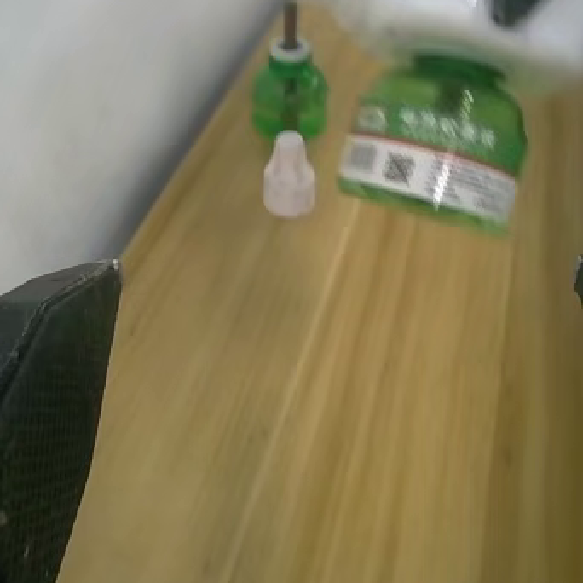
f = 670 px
Question: Cutting the print down the middle and keeping only the left piece, would you still have most of the green bottle at (438, 140)?
[a] yes
[b] no
Answer: b

Question: Looking from the camera, on which side of the green bottle at (438, 140) would you fail to find the white cap at (287, 176), right or left?
[a] right
[b] left
Answer: a

